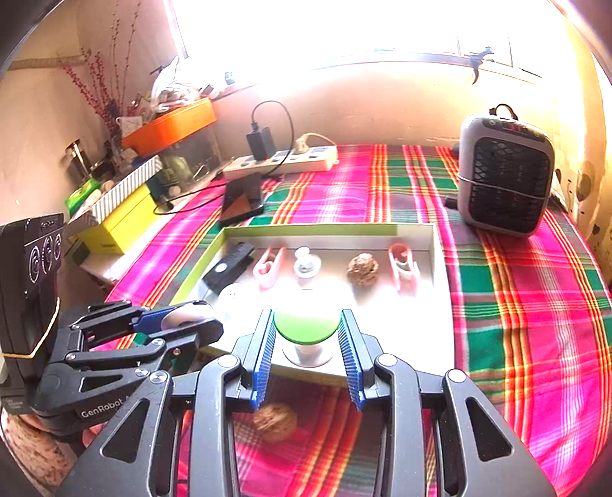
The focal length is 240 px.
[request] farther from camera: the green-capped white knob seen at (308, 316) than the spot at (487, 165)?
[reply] Nope
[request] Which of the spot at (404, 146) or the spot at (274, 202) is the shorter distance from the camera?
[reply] spot at (274, 202)
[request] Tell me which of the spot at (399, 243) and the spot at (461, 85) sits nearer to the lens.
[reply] spot at (399, 243)
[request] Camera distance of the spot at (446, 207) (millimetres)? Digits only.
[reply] 270
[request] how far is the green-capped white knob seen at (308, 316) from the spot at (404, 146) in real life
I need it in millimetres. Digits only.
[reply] 474
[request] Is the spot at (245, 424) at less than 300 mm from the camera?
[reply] Yep
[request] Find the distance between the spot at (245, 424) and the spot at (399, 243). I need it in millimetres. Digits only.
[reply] 210
